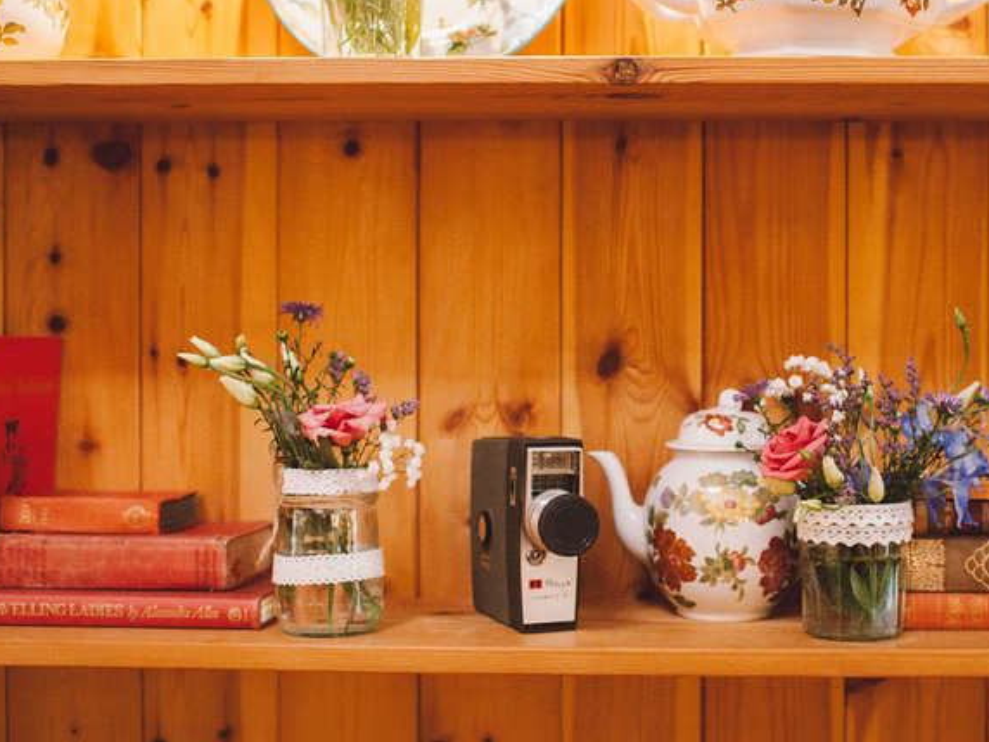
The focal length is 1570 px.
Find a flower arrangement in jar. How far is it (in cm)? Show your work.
Pixel: (320, 471)
Edges: (289, 301), (355, 630)
Apparent span = sqrt((355 - 289)^2 + (630 - 301)^2) = 336 px
True span: about 26.0 cm
Depth = focal length * true span / apparent span = 1570 * 26.0 / 336 = 121.5 cm
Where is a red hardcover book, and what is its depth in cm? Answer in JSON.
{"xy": [125, 607], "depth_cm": 123.0}
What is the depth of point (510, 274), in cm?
139.4
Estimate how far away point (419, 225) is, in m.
1.395
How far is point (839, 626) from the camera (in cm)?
119.5
